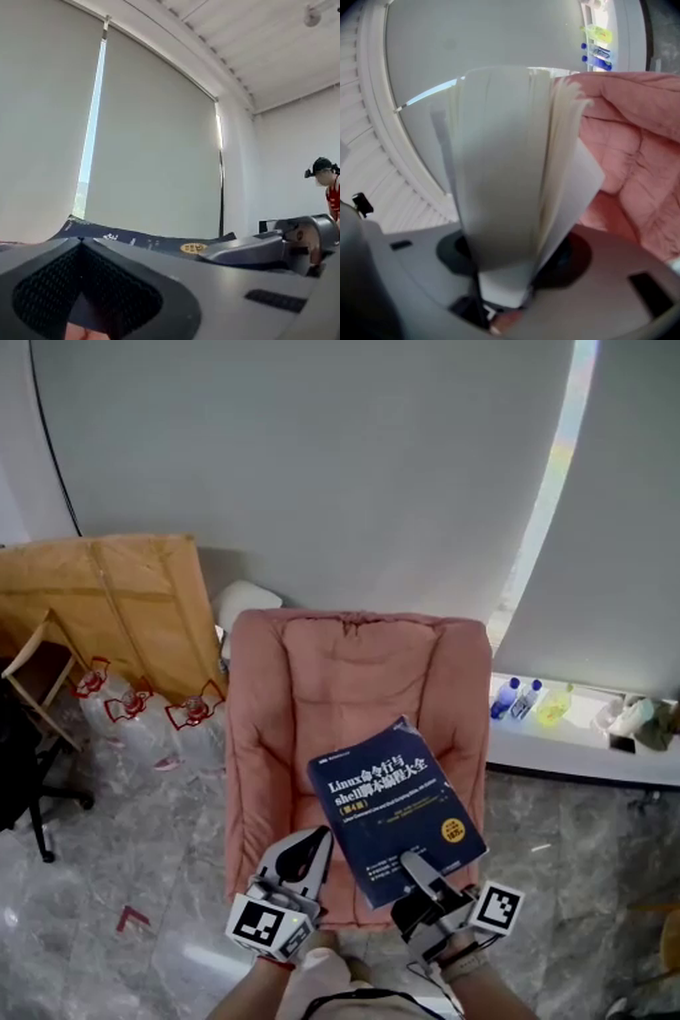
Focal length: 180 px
What's the depth to the spot at (27, 138)? Use cm. Round it.
Maybe 66 centimeters.
Tell me how far into the scene the spot at (181, 215) sits, measured from the camera. Use cm. Round it.
It's about 151 centimeters away.
Tell me: the spot at (163, 211) or the spot at (194, 16), which is nearer the camera?
The nearer one is the spot at (163, 211).
In this image, which is closer: the spot at (109, 251) or the spot at (1, 217)?
The spot at (109, 251) is closest.
What's the as-the-crow-flies distance from the spot at (194, 16) to the spot at (109, 251)? Use cm. Round it.
Around 221 centimeters, point to point.
